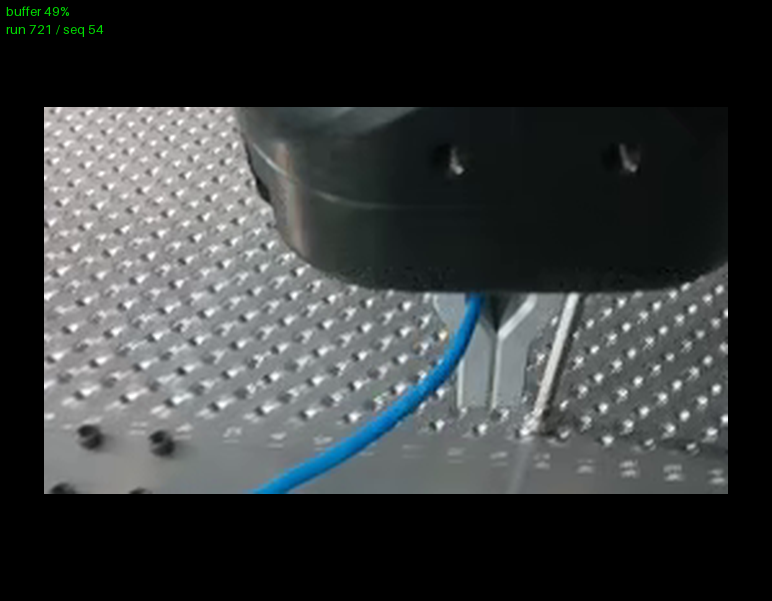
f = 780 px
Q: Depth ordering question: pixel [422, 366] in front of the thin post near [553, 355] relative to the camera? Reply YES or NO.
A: NO
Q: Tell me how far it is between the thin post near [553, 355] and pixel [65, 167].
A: approx. 32.6 cm
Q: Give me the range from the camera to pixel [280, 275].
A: approx. 43.2 cm
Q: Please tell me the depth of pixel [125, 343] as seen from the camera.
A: approx. 38.7 cm
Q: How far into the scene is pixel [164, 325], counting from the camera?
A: approx. 39.8 cm
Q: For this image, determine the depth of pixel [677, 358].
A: approx. 40.1 cm
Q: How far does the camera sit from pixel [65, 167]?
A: approx. 49.4 cm
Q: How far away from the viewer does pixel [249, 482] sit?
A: approx. 32.9 cm
